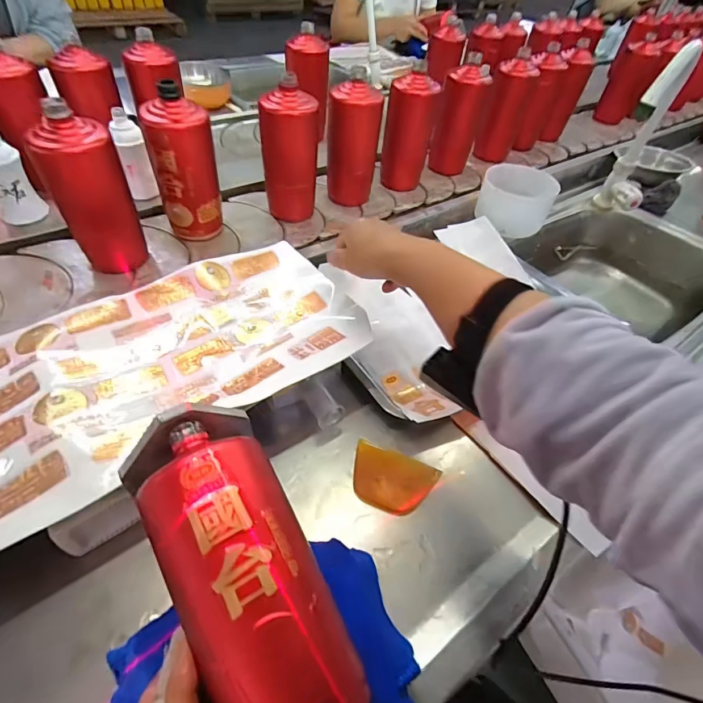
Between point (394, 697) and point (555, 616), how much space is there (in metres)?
0.609

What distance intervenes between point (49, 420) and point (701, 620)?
0.451 m

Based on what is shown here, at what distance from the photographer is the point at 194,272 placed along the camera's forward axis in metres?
0.484

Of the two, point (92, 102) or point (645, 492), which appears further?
point (92, 102)

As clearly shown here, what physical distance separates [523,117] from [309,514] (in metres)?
0.930

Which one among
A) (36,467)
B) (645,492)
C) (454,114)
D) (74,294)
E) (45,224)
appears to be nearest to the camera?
(645,492)

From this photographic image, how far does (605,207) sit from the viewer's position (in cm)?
85.9

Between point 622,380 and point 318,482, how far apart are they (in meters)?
0.275

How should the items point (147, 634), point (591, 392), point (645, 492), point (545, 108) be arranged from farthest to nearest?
point (545, 108) > point (147, 634) > point (591, 392) > point (645, 492)

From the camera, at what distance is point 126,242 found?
0.539 metres

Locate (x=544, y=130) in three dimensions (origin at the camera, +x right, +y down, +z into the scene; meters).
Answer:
(0.465, -0.532, 0.970)

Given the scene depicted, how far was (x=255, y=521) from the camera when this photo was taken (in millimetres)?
235

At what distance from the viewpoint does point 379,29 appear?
4.873 feet

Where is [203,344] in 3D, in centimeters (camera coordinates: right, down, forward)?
(-16.0, -0.8, 43.7)

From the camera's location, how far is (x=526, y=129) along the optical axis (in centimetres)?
91.9

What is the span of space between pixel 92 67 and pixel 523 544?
833mm

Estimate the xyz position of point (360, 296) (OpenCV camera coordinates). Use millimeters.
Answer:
(13, -80, 585)

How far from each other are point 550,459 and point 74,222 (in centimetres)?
56.9

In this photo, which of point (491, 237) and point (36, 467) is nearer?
point (36, 467)

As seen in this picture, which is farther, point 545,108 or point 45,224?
point 545,108

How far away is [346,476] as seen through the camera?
40.1 cm

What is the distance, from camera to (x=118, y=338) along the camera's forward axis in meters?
0.425

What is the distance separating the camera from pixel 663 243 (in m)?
0.833
